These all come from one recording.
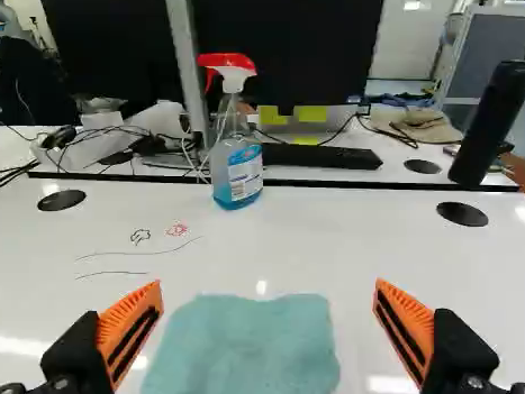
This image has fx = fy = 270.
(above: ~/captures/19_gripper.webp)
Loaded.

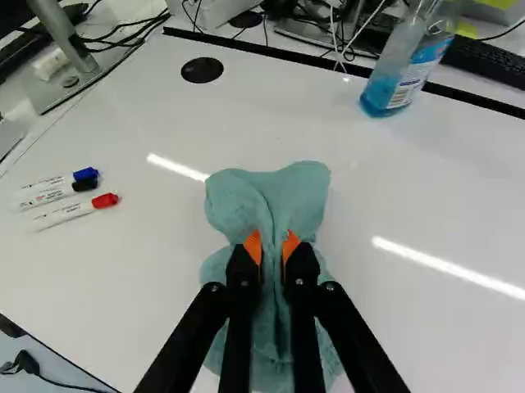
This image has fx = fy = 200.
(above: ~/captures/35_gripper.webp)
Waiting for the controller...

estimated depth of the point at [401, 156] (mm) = 323
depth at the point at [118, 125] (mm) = 352
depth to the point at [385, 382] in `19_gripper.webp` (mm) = 252
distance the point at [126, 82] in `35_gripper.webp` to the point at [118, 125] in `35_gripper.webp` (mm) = 126
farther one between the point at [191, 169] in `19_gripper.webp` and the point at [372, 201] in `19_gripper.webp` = point at [191, 169] in `19_gripper.webp`
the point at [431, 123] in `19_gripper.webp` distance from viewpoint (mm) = 927
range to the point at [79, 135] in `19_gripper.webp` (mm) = 788
